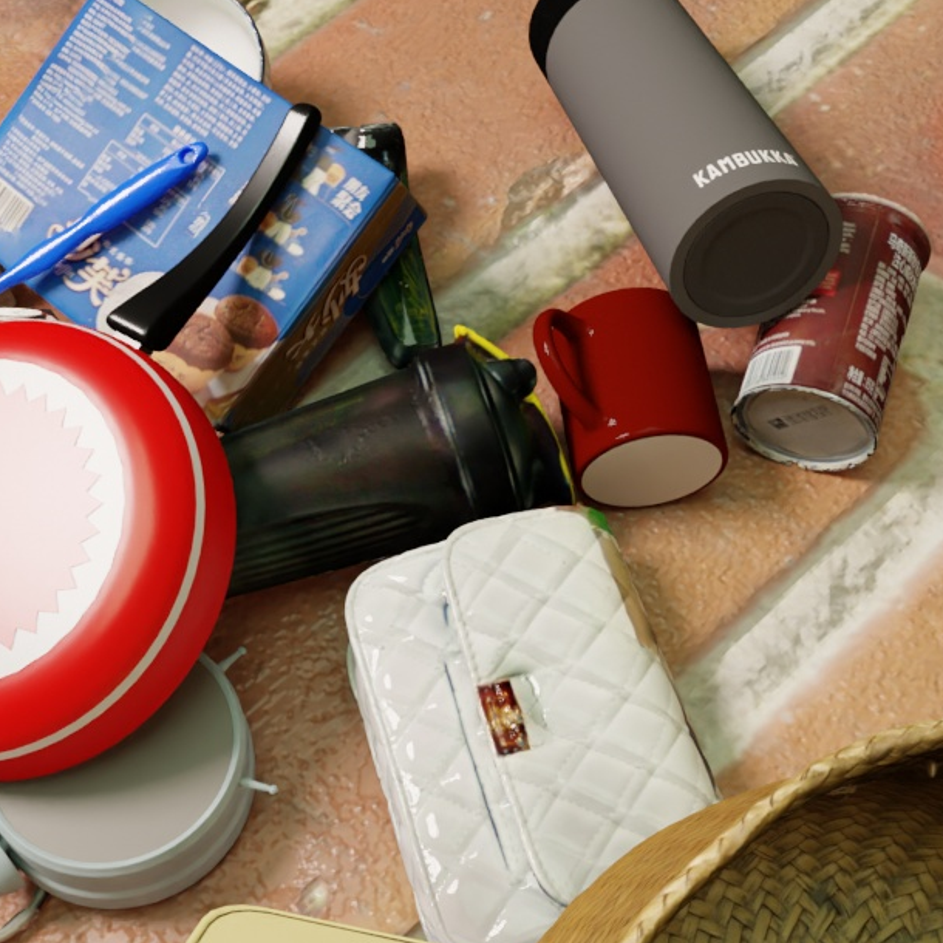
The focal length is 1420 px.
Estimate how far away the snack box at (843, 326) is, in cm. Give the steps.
Opposite edges: (871, 194), (794, 466)
Physical span: about 13.9 cm
Apparent span = sqrt((871 - 794)^2 + (466 - 194)^2) = 283 px
Distance = focal length * physical span / apparent span = 1420 * 13.9 / 283 = 69.7 cm
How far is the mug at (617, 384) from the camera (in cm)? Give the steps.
Opposite edges: (601, 294), (662, 505)
Physical span: about 10.6 cm
Apparent span = sqrt((662 - 601)^2 + (505 - 294)^2) = 220 px
Distance = focal length * physical span / apparent span = 1420 * 10.6 / 220 = 68.4 cm
